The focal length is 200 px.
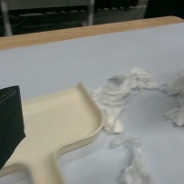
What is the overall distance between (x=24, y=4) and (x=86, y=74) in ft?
5.00

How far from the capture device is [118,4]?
2446 mm

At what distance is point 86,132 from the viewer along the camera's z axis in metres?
0.24

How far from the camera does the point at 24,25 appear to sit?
6.436 feet

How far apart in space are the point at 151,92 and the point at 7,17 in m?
1.57

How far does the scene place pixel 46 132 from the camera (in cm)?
24.1

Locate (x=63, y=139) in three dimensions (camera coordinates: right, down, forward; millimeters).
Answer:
(-34, 56, 236)

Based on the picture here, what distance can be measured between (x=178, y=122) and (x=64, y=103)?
0.527ft

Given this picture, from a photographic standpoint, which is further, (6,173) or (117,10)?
(117,10)

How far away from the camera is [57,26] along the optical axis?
6.624ft

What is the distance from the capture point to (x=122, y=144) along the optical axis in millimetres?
237

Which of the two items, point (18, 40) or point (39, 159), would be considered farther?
point (18, 40)

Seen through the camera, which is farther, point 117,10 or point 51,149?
point 117,10

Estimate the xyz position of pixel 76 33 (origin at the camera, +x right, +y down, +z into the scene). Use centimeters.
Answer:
(-4.0, -15.4, 51.2)

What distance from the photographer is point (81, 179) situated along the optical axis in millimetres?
202

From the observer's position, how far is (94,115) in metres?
0.26

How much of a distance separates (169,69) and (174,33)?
197mm
